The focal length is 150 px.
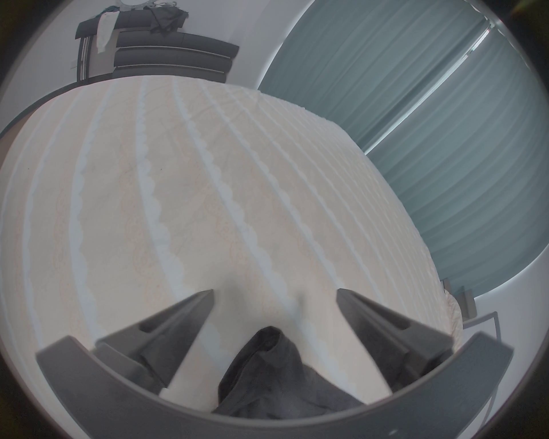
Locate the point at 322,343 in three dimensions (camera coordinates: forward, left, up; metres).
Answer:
(0.122, -0.050, -0.131)

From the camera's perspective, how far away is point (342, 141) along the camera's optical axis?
0.646 m

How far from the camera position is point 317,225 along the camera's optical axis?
0.209m

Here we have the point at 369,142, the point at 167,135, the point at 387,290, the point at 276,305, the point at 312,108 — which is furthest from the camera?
the point at 312,108

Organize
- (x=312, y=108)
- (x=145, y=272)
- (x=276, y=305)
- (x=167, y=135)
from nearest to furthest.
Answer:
(x=145, y=272) < (x=276, y=305) < (x=167, y=135) < (x=312, y=108)

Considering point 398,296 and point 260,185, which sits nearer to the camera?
point 260,185

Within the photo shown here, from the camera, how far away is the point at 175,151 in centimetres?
15.3

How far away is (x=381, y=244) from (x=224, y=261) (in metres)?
0.337

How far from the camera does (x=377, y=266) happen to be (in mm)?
239

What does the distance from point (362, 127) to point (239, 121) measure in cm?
123.5

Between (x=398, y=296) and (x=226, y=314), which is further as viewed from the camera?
(x=398, y=296)

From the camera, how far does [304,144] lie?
13.54 inches

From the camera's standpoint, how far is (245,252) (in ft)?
0.451

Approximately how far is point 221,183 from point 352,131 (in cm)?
136.8

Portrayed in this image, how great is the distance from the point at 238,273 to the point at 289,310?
0.200ft

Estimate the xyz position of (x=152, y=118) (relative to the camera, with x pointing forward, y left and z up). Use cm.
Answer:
(15.7, 18.3, 15.2)

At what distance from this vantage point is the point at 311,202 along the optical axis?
9.08 inches

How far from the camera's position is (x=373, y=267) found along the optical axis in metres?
0.232

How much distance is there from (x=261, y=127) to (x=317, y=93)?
140.3 centimetres

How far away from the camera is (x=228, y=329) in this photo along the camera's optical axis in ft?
0.316

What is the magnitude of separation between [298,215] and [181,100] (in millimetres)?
310

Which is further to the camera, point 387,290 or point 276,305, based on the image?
point 387,290

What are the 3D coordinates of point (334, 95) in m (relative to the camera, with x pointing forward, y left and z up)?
(1.044, -0.548, 1.124)
